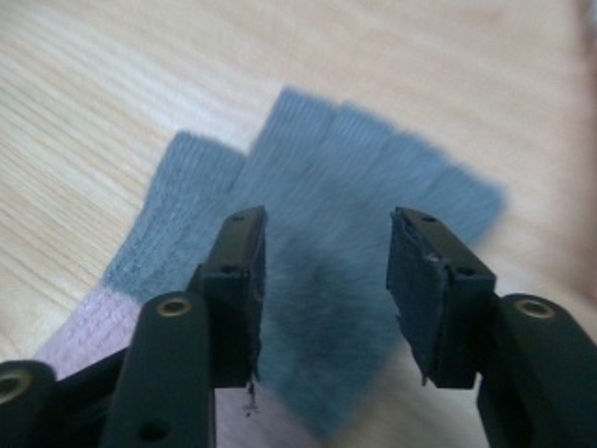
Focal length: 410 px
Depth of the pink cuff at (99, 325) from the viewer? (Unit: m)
It's 0.132 m away.
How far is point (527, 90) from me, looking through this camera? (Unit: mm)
That's 176 mm.
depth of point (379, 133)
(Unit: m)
0.164 m.
